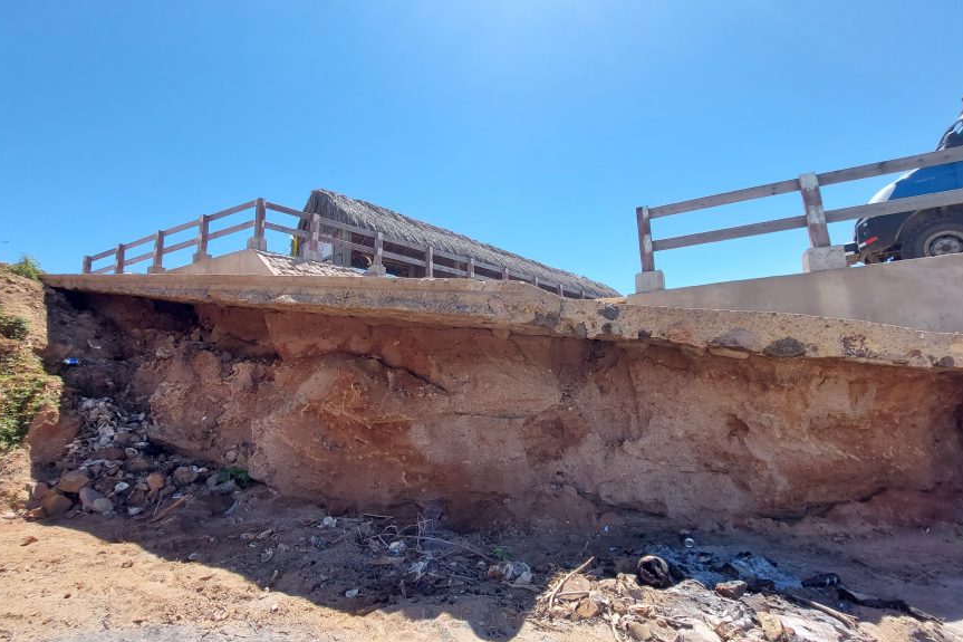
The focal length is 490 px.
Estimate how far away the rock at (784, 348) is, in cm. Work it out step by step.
Endpoints: (762, 350), (805, 350)
Physical size ≈ 27.9 cm
Size in the image = 805 - 762 = 43 px
Depth = focal length × physical size / size in the image = 490 × 27.9 / 43 = 317.9 cm
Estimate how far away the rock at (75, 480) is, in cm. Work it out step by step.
Endpoints: (56, 485), (89, 480)
Physical size ≈ 26.3 cm
Size in the image = √((89 - 56)² + (485 - 480)²) = 33 px
Depth = focal length × physical size / size in the image = 490 × 26.3 / 33 = 390.5 cm
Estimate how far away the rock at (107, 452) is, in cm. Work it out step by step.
Endpoints: (92, 454), (125, 452)
Physical size ≈ 28.0 cm
Size in the image = √((125 - 92)² + (454 - 452)²) = 33 px
Depth = focal length × physical size / size in the image = 490 × 28.0 / 33 = 415.8 cm
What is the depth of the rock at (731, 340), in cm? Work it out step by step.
Endpoints: (711, 340), (758, 345)
Physical size ≈ 30.7 cm
Size in the image = √((758 - 711)² + (345 - 340)²) = 47 px
Depth = focal length × physical size / size in the image = 490 × 30.7 / 47 = 320.1 cm
